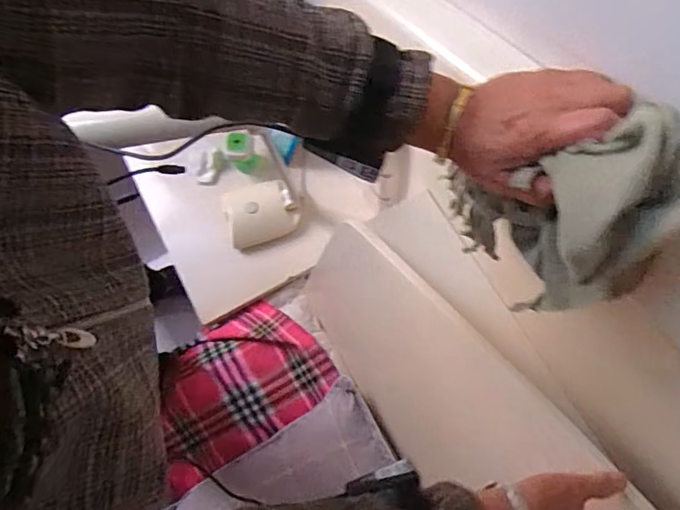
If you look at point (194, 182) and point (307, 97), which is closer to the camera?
point (307, 97)

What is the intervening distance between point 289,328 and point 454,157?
54.9 cm

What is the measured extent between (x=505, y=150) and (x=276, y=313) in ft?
1.983

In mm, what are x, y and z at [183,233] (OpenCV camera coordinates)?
(-277, -39, 908)

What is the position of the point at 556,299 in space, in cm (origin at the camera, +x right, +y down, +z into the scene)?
(15.4, 3.2, 36.4)

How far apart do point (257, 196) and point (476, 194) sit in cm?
55.2

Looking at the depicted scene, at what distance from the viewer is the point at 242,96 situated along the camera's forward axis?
1.104 feet

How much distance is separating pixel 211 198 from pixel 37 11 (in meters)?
0.667

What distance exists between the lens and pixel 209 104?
1.110 feet

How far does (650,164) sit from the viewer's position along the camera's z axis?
272mm

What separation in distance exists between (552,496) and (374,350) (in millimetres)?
444

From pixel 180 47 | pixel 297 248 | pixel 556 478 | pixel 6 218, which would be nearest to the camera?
pixel 6 218

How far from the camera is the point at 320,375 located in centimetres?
83.8

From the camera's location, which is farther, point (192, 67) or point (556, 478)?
point (556, 478)

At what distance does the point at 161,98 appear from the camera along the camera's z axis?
32.6 centimetres

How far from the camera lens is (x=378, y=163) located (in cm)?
40.5

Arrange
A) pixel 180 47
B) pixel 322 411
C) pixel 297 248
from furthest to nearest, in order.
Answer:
pixel 297 248
pixel 322 411
pixel 180 47

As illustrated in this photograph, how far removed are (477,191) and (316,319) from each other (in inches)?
19.90

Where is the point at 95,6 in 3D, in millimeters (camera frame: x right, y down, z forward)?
(-129, -131, 270)

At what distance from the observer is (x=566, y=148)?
12.33 inches

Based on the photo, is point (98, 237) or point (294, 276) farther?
point (294, 276)

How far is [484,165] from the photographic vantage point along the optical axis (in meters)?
0.350

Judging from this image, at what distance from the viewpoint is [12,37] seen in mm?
257
